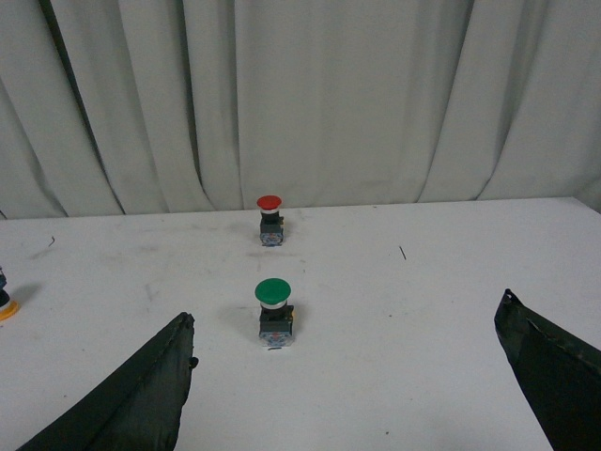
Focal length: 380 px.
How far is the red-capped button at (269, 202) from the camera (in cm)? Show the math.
Real span ≈ 3.7 cm
Edges: (256, 202), (281, 202)
Span in the image = 281 - 256 = 25 px
Depth = focal length * real span / span in the image = 380 * 3.7 / 25 = 56.2 cm
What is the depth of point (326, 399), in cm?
36.7
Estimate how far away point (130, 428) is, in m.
0.070
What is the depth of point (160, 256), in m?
0.587
